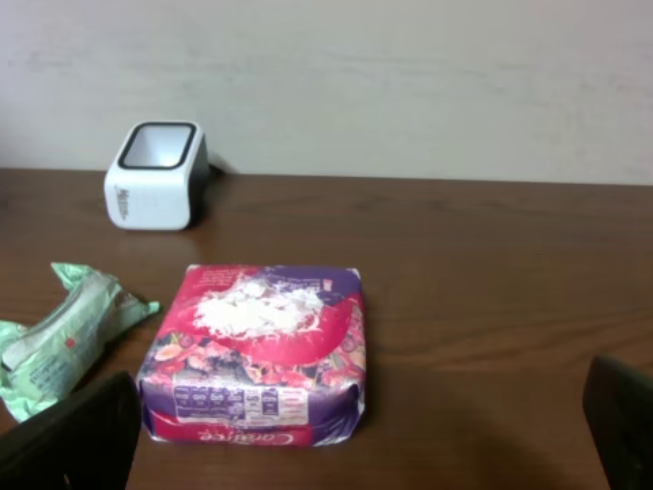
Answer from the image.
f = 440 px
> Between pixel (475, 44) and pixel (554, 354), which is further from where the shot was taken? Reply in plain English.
Measured from the camera, the farther of pixel (554, 354) and pixel (475, 44) is pixel (475, 44).
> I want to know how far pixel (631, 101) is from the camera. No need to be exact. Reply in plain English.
The camera's distance to pixel (631, 101) comes out to 533 mm.
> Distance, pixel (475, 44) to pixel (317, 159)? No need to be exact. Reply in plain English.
The 3D distance between pixel (475, 44) and pixel (317, 159) comes to 245 mm.
